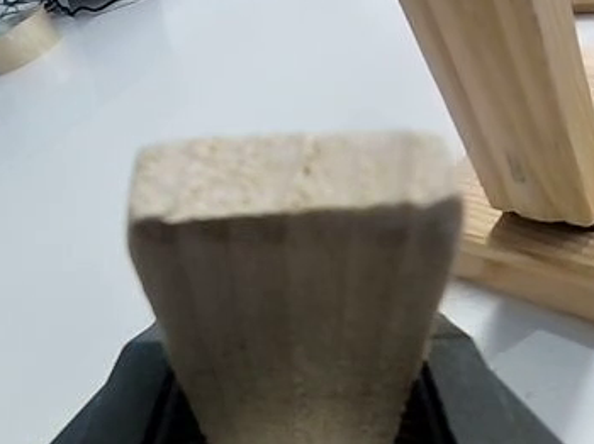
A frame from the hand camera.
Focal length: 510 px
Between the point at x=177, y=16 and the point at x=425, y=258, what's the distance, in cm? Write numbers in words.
Sixty-seven centimetres.

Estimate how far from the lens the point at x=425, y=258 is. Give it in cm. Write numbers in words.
Five centimetres.

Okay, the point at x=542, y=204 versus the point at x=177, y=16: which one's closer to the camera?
The point at x=542, y=204.

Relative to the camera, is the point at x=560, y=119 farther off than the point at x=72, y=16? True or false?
False.

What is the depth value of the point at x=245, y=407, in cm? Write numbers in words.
Six centimetres.

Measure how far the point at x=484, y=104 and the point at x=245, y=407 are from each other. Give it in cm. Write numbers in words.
Thirteen centimetres.

